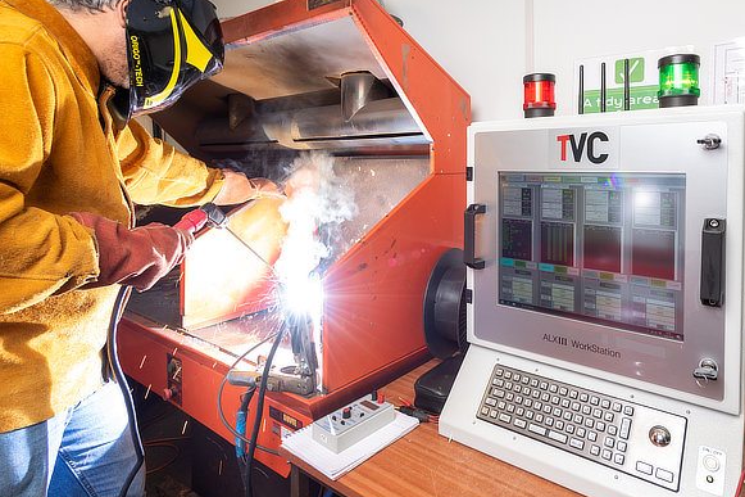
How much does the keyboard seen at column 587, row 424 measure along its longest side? ~38.4 cm
